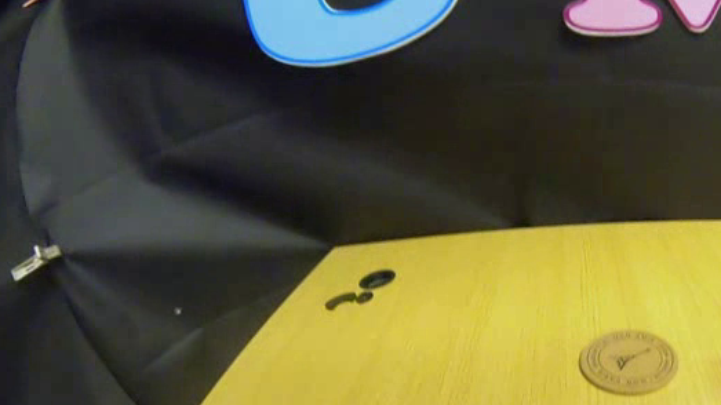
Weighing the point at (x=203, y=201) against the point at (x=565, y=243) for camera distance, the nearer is the point at (x=565, y=243).
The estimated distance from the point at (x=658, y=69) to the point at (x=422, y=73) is 29.9 cm.
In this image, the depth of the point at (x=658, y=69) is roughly 45.8 cm.
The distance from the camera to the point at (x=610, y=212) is 57.4 cm.
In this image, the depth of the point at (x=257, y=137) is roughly 65.9 cm.
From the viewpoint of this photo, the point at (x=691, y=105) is 46.1 cm away.
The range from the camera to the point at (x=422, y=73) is 56.1 cm.
